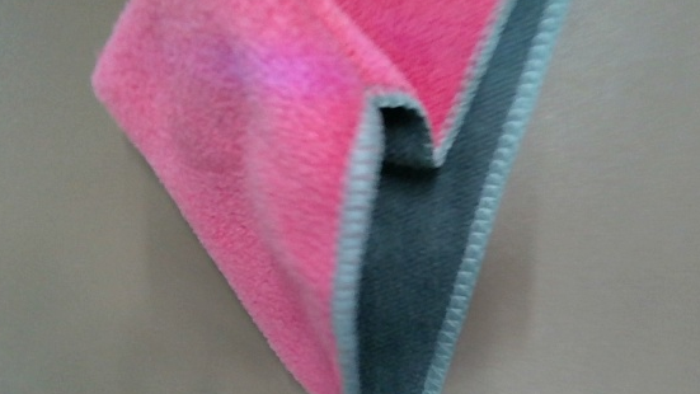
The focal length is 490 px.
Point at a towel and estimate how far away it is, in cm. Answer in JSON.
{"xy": [327, 116], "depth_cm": 12.0}
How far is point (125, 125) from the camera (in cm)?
15.5
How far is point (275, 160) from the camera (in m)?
0.126
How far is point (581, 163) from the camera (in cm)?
15.2
